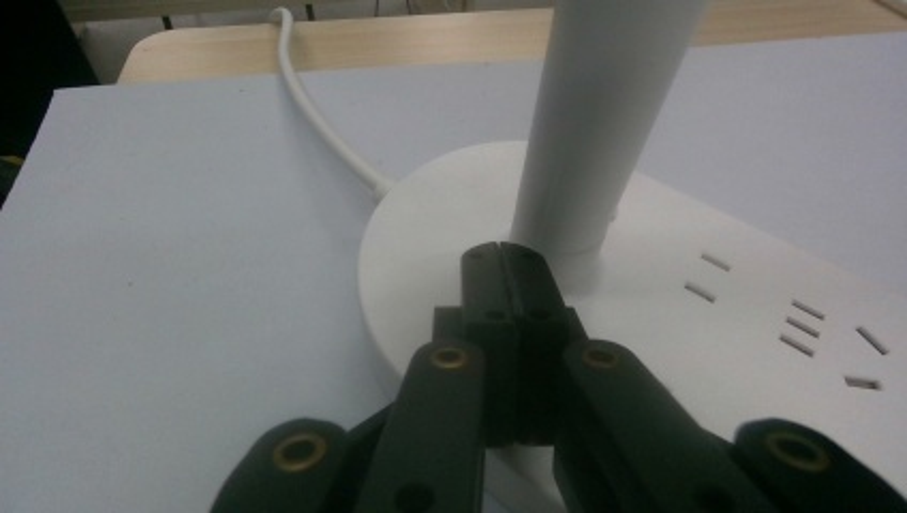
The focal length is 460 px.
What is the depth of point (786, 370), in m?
0.11
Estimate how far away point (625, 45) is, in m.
0.07
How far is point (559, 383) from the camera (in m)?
0.07
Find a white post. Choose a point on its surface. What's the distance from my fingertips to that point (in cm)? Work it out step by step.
Where the fingertips would meet: at (495, 283), depth ≈ 11.2 cm
White post: at (619, 41), depth ≈ 6.9 cm
Ahead = object depth - fingertip depth = 6.9 - 11.2 = -4.3 cm
Right of the fingertips ≈ 1.4 cm
Down from the fingertips ≈ -3.9 cm
Distance = √(ahead² + right² + down²) = √((-4.3)² + 1.4² + (-3.9)²) = 6.0 cm
